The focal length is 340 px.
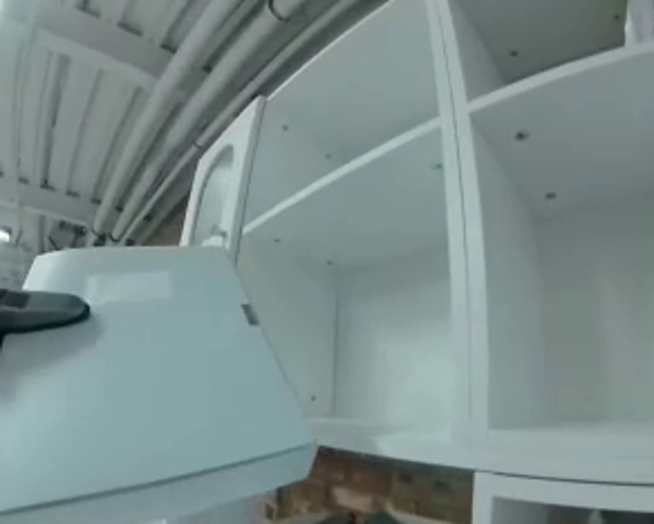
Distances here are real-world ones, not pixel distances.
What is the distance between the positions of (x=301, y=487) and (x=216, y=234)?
24.73 inches

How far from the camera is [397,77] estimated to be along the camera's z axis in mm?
622

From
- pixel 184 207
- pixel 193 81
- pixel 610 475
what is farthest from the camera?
pixel 184 207

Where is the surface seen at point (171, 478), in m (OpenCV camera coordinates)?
(-0.103, 0.132, 0.177)

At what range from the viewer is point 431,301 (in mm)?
550

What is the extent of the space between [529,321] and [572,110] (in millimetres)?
222

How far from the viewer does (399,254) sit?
0.62 meters

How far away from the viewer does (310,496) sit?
684 millimetres

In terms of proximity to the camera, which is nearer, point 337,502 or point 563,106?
point 563,106

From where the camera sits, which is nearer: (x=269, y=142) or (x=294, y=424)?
(x=294, y=424)

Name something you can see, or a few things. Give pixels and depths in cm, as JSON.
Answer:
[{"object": "box", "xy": [137, 390], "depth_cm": 22.4}]

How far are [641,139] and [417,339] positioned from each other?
42.0 centimetres

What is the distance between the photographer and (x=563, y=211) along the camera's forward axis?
1.404 ft

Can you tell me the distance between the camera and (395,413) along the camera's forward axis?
527 millimetres

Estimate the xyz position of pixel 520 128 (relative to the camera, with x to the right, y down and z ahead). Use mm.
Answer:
(191, -143, 315)

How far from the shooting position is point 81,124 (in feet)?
6.89

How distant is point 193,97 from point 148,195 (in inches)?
38.35

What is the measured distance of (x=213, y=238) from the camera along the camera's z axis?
0.65 m
